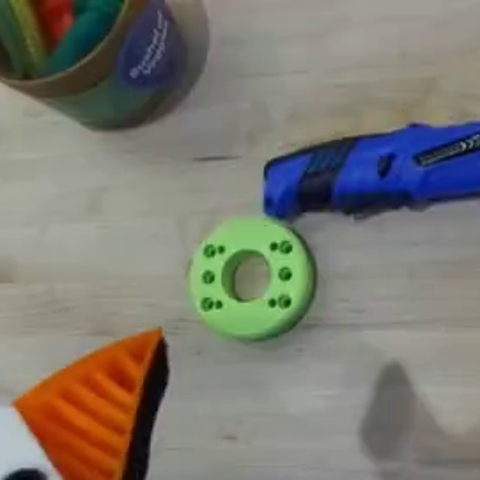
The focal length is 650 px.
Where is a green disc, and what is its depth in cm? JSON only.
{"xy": [257, 319], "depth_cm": 44.8}
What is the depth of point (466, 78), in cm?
45.8
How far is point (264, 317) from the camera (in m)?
0.447
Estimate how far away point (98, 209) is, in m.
0.519
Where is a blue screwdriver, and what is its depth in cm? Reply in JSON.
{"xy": [418, 165], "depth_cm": 41.5}
